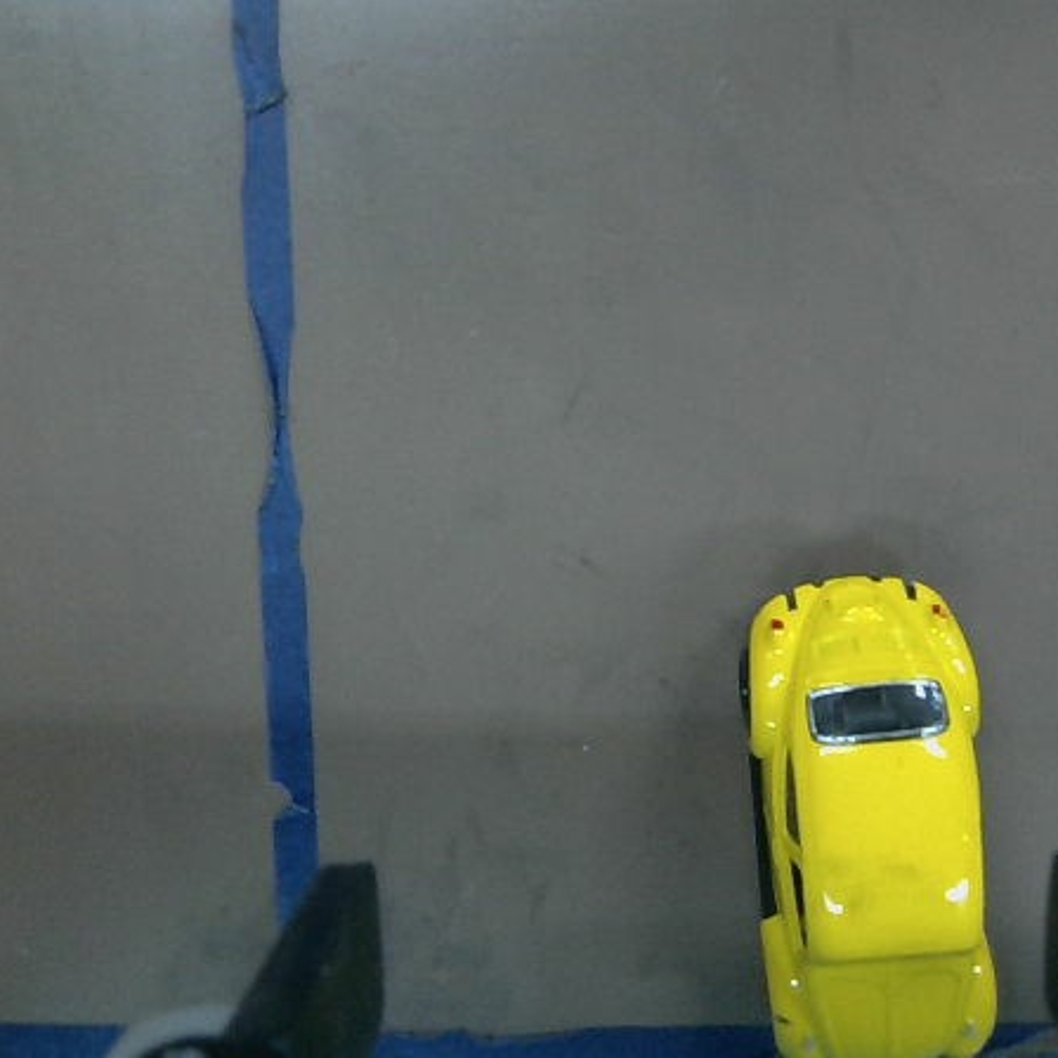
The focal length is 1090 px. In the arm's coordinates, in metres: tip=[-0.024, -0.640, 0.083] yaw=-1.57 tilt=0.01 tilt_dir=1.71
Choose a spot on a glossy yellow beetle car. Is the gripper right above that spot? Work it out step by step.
Glossy yellow beetle car: pixel (860, 678)
Going straight down, the gripper lands at: (685, 720)
Gap right in the image: about 0.032 m
Gap up in the image: about 0.018 m
Image right, in the arm's axes = (cos(yaw), sin(yaw)) = (cos(-1.57), sin(-1.57)) = (0.001, -1.000)
Image up, in the arm's axes = (-sin(yaw), cos(yaw)) = (1.000, 0.001)
Move = gap right * image right + gap up * image up = 0.032 * (0.001, -1.000) + 0.018 * (1.000, 0.001) = (0.018, -0.032) m
Goal = tip + move = (-0.024, -0.640) + (0.018, -0.032) = (-0.006, -0.672) m
Distance to move = sqrt(0.018^2 + (-0.032)^2) = 0.037 m
Lined up (within 0.02 m)? 0.037 >= 0.02, so no
